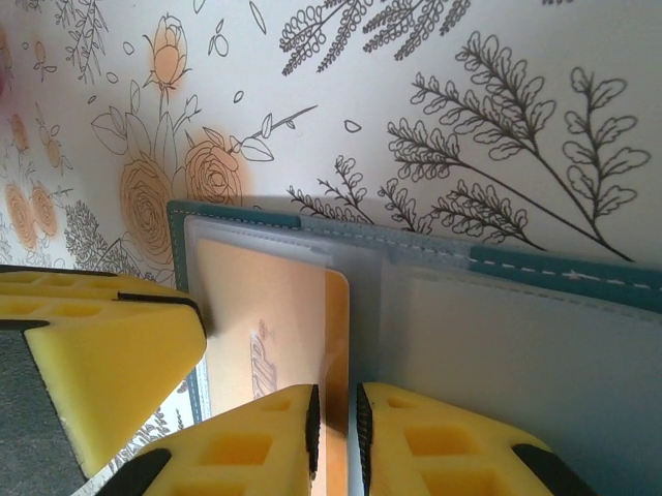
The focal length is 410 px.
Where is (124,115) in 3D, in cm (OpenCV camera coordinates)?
(-7.3, -4.6, 13.9)

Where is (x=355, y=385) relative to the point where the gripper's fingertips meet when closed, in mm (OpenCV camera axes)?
(4, -3, 3)

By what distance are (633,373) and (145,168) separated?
14.5 cm

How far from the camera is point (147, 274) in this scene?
159mm

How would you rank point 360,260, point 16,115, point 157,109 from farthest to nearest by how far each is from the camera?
1. point 16,115
2. point 157,109
3. point 360,260

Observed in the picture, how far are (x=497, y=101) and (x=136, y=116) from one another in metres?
0.117

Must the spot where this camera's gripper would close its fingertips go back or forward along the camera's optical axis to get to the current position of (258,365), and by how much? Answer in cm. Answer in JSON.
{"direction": "forward", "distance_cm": 2.7}

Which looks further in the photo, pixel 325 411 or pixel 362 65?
pixel 325 411

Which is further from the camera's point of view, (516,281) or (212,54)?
(212,54)

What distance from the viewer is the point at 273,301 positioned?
0.108 m

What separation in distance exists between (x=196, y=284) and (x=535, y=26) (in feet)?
0.370

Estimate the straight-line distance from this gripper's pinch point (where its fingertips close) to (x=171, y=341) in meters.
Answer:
0.046

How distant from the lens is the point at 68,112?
0.538 ft

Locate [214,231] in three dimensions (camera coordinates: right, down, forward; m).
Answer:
(-0.035, -0.005, 0.117)

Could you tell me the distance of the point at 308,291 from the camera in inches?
3.86

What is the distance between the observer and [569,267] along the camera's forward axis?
66 millimetres

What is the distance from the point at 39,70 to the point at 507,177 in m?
0.195

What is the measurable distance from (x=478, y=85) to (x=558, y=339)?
0.150 feet

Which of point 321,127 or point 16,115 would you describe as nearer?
point 321,127

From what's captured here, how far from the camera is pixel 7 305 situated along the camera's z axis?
93 mm

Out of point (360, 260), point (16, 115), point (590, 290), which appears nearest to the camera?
point (590, 290)

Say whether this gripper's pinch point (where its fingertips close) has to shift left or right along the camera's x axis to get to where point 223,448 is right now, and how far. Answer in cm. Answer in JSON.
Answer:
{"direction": "left", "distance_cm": 2.0}

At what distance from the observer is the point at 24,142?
0.202 meters

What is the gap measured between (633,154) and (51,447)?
0.119 metres

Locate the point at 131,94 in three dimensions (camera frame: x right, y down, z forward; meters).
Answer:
(-0.067, -0.051, 0.133)

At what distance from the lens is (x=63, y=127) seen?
0.559ft

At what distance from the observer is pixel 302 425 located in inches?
2.76
